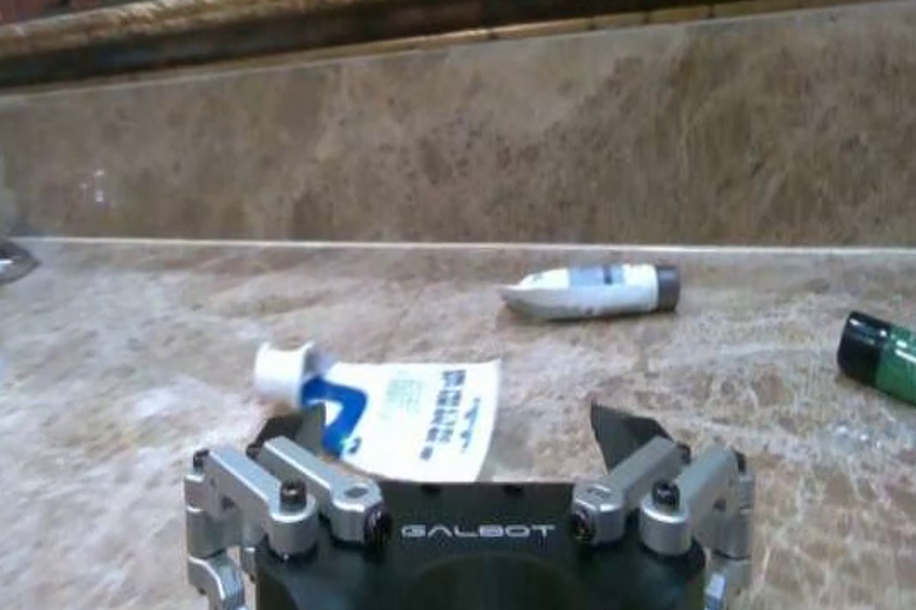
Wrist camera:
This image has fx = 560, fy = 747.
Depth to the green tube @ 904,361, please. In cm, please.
25.8cm
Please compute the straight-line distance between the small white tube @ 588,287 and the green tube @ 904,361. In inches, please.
6.0in
